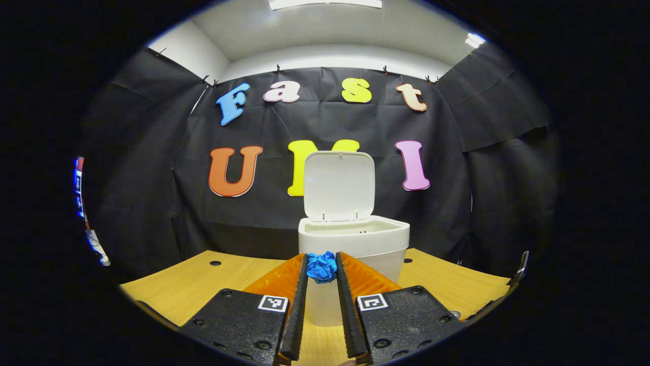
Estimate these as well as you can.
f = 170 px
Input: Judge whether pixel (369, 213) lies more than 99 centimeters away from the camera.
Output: No.
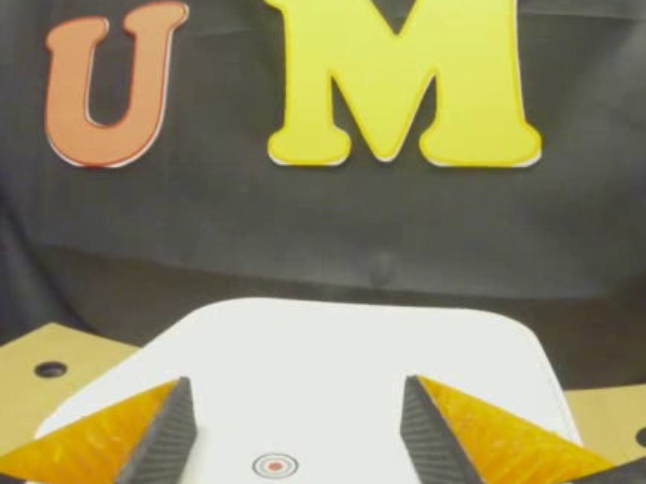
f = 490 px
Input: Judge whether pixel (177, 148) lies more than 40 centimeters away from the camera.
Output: Yes.
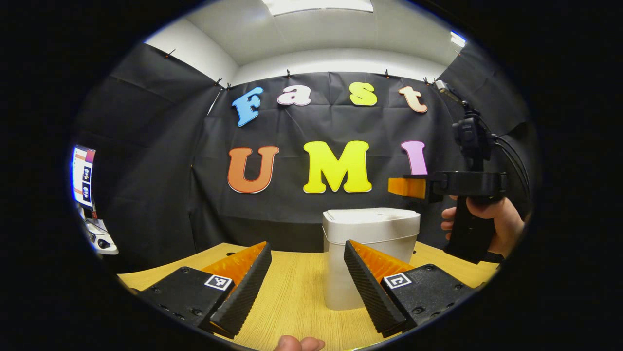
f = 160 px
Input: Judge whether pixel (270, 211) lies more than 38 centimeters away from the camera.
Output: Yes.
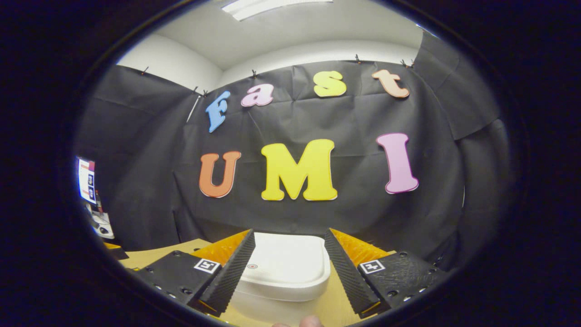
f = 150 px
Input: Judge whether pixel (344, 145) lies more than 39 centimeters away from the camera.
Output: Yes.
